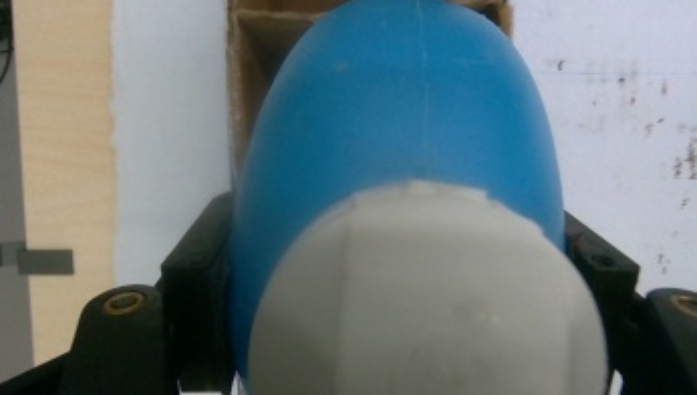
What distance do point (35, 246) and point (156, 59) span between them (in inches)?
7.07

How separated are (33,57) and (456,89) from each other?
0.369 meters

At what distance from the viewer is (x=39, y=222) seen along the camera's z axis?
0.337 metres

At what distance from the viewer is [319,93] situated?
0.244ft

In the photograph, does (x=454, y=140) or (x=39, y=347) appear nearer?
(x=454, y=140)

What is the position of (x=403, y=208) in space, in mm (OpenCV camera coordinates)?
(8, 2, 62)

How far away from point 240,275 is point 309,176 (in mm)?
22

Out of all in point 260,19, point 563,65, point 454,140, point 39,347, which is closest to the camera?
point 454,140

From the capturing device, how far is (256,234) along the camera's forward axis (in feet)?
0.241

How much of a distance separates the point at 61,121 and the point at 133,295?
0.326 m

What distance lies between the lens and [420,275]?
55mm

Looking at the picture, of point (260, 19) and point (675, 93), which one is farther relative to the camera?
point (675, 93)

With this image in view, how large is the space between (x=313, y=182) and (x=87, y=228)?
336 millimetres

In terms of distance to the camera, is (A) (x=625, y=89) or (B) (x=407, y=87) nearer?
(B) (x=407, y=87)

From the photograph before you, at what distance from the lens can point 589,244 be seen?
0.082m

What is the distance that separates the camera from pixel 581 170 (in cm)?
32.7

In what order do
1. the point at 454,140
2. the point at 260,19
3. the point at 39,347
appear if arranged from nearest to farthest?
the point at 454,140 < the point at 260,19 < the point at 39,347

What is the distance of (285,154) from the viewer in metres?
0.073

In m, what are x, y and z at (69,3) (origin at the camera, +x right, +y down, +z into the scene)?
(-0.209, -0.146, 0.316)

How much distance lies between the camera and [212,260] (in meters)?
0.075

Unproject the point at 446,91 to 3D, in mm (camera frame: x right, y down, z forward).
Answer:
(16, -18, 73)

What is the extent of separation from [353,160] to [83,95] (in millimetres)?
336

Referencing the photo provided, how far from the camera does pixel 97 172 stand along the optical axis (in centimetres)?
33.2
